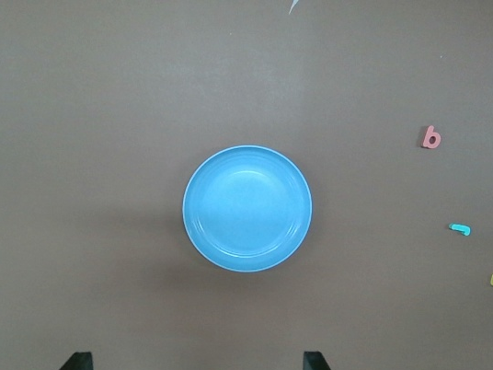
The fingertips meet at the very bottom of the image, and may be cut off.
Distance of the blue plate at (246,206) from the gripper fingertips? Reply in plain English. Straight-line range from the fingertips to the blue plate: 16.2 inches.
